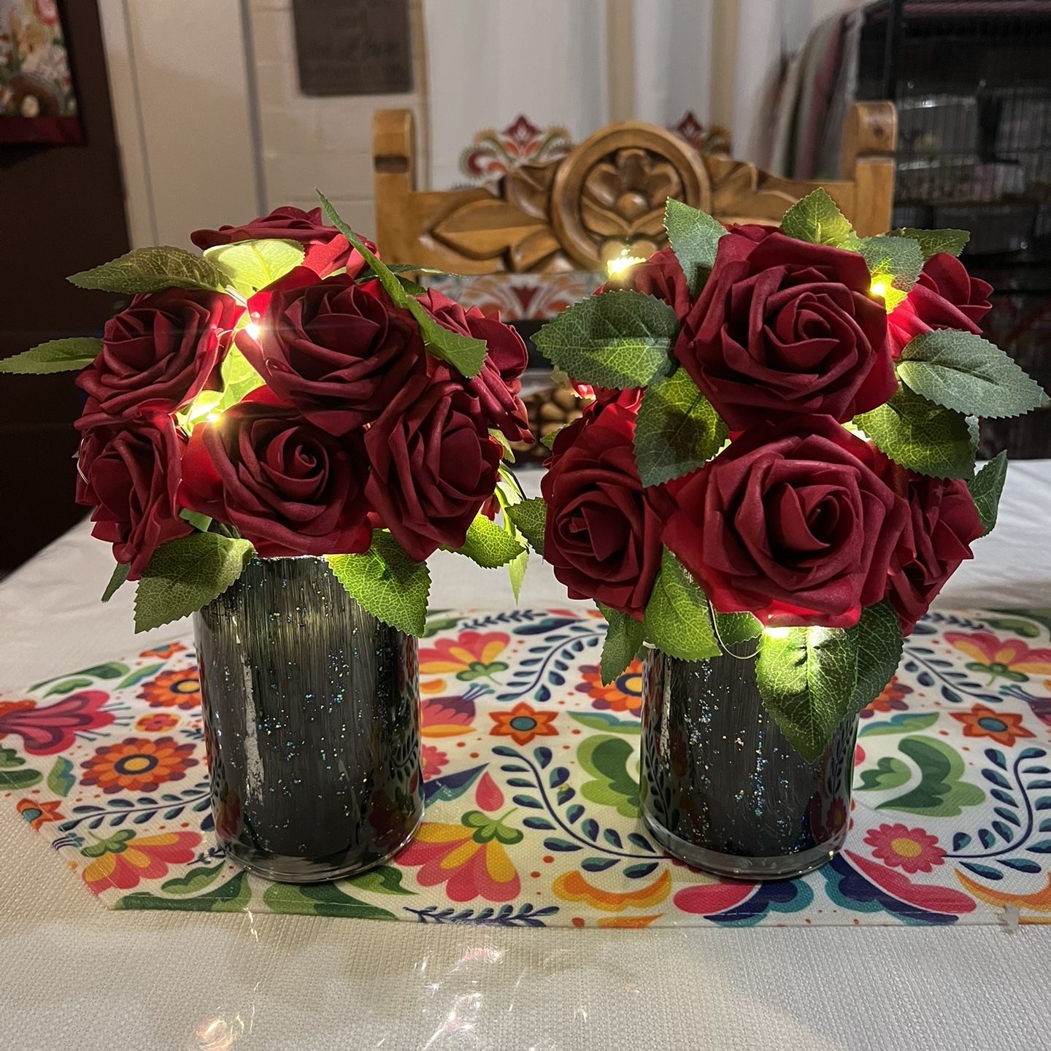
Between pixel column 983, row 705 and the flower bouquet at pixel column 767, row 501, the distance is 299 mm.
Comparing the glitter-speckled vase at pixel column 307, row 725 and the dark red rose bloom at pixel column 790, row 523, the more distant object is the glitter-speckled vase.
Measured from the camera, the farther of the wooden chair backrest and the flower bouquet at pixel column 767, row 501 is the wooden chair backrest.
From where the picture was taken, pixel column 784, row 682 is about 527 mm away.
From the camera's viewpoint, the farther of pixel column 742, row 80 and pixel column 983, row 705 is pixel column 742, row 80.
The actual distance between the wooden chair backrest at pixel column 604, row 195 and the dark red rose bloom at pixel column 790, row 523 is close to 804 mm.
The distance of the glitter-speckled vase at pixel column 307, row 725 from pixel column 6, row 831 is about 154 mm.
